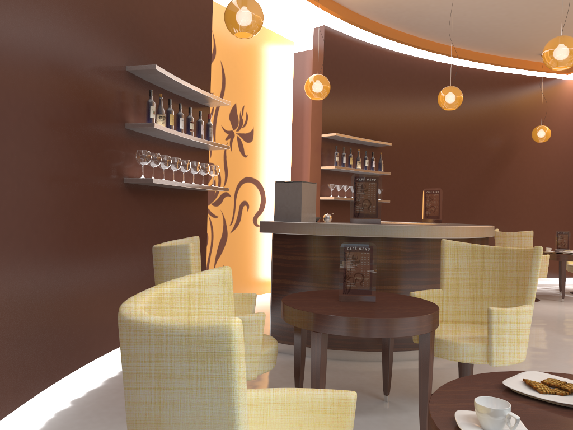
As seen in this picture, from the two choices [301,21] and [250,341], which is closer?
[250,341]

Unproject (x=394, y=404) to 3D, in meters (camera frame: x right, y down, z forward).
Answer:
(0.67, 1.18, 3.08)

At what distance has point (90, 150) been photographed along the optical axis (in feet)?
11.1

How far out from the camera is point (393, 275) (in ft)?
13.0

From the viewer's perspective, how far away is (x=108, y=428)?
2640 mm

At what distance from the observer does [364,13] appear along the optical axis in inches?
274

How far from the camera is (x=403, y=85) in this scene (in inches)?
316

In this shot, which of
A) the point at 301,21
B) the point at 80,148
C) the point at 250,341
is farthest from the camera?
the point at 301,21

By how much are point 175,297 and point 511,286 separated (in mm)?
2605

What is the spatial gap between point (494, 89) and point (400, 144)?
2324mm

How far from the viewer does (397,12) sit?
6.90 meters

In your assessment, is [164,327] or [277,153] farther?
[277,153]

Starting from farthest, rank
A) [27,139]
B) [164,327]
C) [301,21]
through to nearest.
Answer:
[301,21]
[27,139]
[164,327]

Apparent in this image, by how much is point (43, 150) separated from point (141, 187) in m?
1.28

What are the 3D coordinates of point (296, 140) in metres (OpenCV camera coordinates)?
(0.17, -1.22, 8.08)

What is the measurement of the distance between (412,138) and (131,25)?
537cm

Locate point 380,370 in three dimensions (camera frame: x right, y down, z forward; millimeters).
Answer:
(709, 1174, 3753)

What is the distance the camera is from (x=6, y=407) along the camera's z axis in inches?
99.4

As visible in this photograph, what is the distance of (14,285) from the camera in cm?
257

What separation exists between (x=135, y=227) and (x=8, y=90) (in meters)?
1.72

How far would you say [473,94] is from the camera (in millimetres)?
8703

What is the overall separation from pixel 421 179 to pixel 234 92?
353 cm

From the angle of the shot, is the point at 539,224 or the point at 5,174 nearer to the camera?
the point at 5,174
